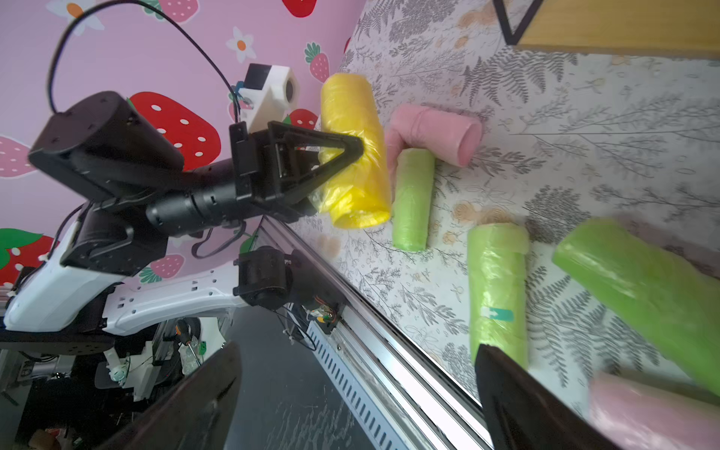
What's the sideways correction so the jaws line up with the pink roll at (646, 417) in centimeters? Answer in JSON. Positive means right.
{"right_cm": 20.5}

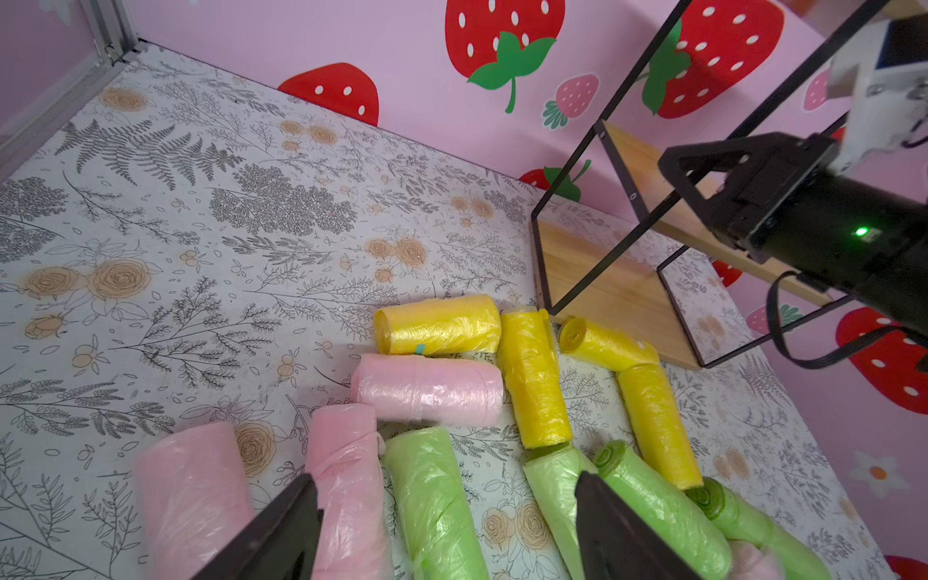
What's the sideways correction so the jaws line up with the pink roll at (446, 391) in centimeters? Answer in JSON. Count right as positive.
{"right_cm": -0.6}

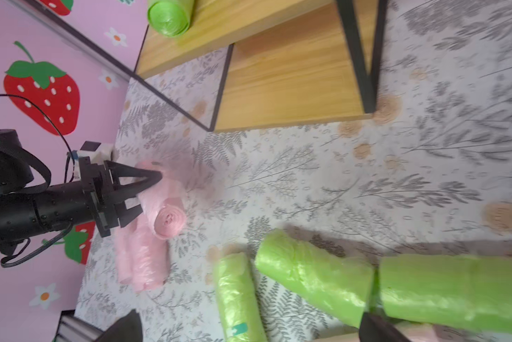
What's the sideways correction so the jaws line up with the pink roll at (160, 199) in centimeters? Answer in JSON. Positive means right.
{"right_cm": -12.7}

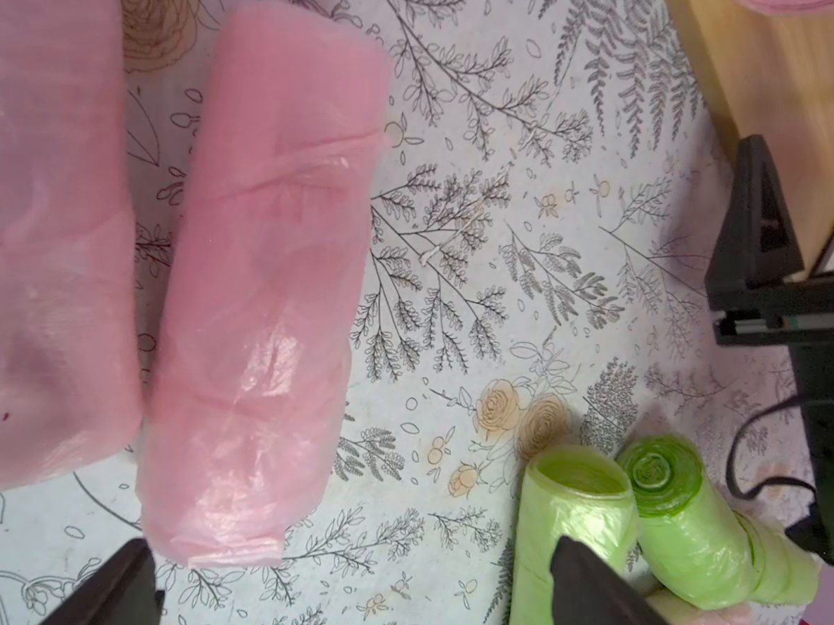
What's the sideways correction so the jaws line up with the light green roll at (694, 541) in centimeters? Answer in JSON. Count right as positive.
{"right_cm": 19.3}

